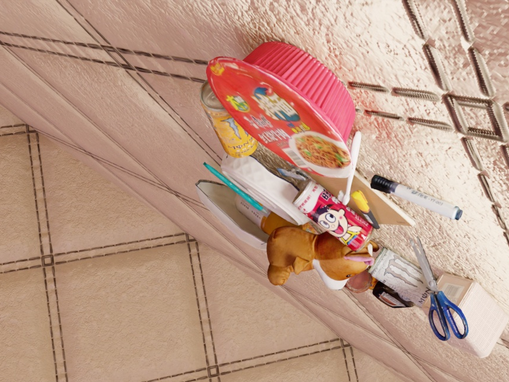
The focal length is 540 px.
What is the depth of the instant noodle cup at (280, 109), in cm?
60.7
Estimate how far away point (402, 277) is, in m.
0.95
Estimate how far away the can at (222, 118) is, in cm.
78.0
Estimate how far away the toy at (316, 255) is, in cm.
96.3
